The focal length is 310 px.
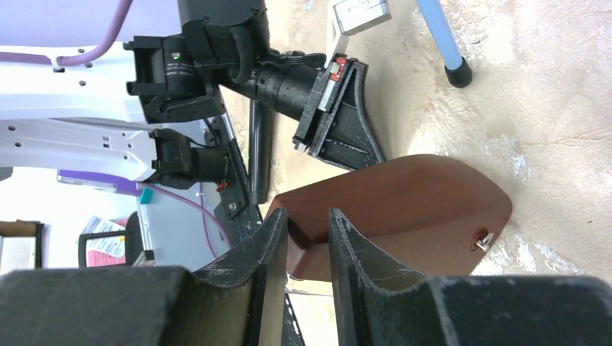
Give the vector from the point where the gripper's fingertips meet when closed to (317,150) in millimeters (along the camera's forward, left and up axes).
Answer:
(163, -8, 53)

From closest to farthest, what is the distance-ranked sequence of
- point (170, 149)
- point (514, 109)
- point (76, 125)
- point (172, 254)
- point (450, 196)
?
1. point (450, 196)
2. point (514, 109)
3. point (76, 125)
4. point (170, 149)
5. point (172, 254)

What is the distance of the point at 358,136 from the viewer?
0.31 metres

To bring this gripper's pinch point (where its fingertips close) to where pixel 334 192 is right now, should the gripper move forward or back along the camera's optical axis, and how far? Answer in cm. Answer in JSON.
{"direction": "forward", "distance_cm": 2.9}

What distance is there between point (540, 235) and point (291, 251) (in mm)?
214

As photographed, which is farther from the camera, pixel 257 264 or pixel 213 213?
pixel 213 213

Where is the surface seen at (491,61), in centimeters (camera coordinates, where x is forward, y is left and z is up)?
(26.9, -15.6, 10.0)

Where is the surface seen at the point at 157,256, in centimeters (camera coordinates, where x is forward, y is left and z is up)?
(84.1, 41.6, -21.5)

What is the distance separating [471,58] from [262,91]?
195 millimetres

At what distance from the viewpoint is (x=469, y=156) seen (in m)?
0.28

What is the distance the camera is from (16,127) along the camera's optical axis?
1.094 feet

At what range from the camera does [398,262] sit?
83 millimetres

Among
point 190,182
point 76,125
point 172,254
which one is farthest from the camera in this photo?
point 172,254

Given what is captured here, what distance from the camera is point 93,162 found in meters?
0.40

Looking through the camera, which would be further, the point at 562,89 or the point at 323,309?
the point at 323,309

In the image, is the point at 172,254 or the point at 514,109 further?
the point at 172,254

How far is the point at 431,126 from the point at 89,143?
40.8cm

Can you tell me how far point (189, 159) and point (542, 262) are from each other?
47.3 centimetres

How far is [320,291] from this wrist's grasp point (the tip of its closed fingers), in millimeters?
290

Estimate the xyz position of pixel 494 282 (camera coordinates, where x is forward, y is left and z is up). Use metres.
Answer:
(0.033, -0.019, -0.011)

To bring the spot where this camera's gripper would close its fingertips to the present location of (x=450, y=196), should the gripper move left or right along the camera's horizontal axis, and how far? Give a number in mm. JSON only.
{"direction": "right", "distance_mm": 94}

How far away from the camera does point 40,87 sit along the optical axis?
0.854 ft

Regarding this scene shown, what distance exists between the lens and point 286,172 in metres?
0.47

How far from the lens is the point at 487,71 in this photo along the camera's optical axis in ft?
0.89

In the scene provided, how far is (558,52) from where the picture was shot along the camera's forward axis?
0.23m

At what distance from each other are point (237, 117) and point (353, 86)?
330 millimetres

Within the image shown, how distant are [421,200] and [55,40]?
2.254 ft
